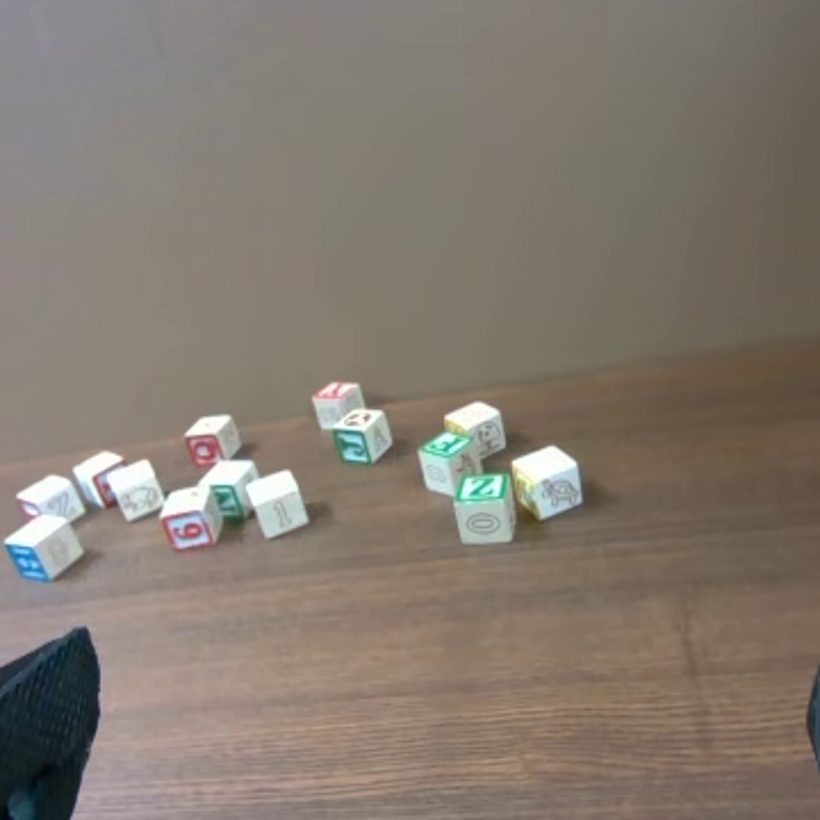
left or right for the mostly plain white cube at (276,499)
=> left
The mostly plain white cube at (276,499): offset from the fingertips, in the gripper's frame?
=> left: 11.7 cm, then down: 18.1 cm, then forward: 33.7 cm
